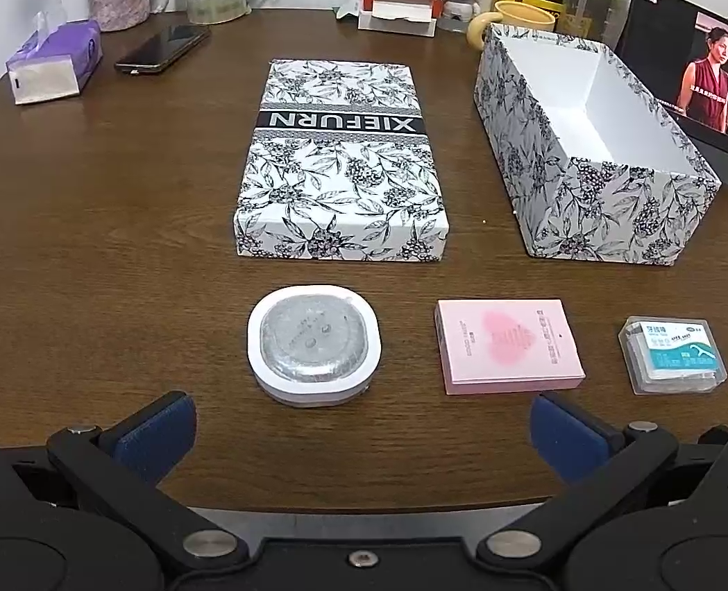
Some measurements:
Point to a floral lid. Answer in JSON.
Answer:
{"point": [341, 159]}
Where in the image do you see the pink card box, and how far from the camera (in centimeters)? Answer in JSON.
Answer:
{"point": [510, 344], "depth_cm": 32}
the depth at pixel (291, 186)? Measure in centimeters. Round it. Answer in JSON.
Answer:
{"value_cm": 37}
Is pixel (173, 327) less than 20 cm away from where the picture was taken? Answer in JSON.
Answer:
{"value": false}
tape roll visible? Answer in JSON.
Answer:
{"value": false}
